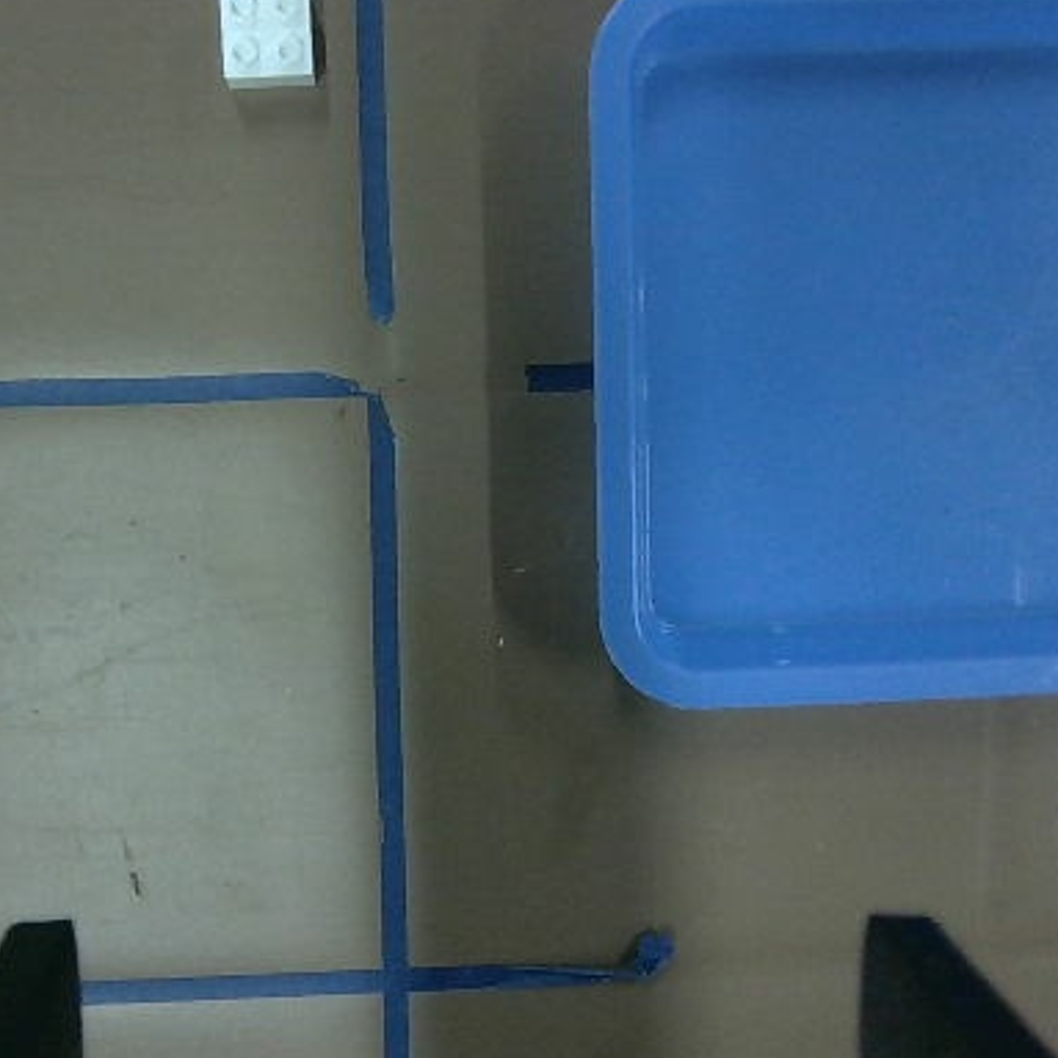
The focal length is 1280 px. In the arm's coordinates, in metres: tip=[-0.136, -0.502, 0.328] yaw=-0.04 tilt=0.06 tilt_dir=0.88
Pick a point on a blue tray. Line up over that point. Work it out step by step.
Blue tray: at (926, 205)
Spot straight below the gripper: (385, 562)
Offset right in the picture ≈ 0.208 m
Offset up in the picture ≈ 0.132 m
Picture right, in the arm's axes = (cos(yaw), sin(yaw)) = (cos(-0.04), sin(-0.04)) = (0.999, -0.040)
Picture up, in the arm's axes = (-sin(yaw), cos(yaw)) = (0.040, 0.999)
Move = offset right * picture right + offset up * picture up = 0.208 * (0.999, -0.040) + 0.132 * (0.040, 0.999) = (0.213, 0.124) m
Goal = tip + move = (-0.136, -0.502) + (0.213, 0.124) = (0.077, -0.378) m
Distance to move = sqrt(0.213^2 + 0.124^2) = 0.246 m
Lined up before moving (within 0.02 m)? 0.246 >= 0.02, so no
